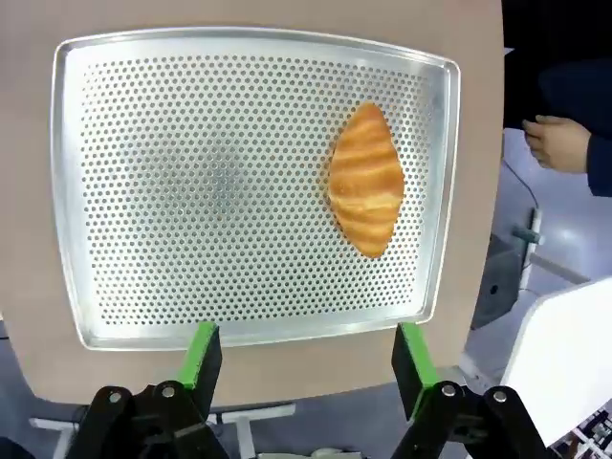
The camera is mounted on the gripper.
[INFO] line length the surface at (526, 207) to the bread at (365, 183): 169 cm
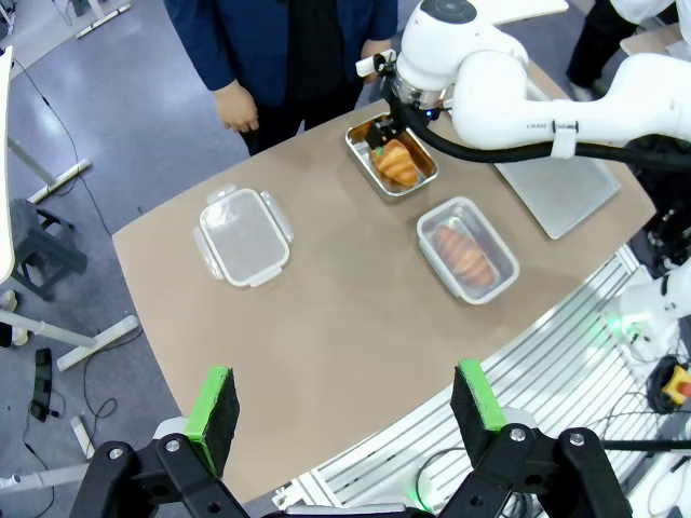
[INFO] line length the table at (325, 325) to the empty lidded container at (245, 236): 23 cm
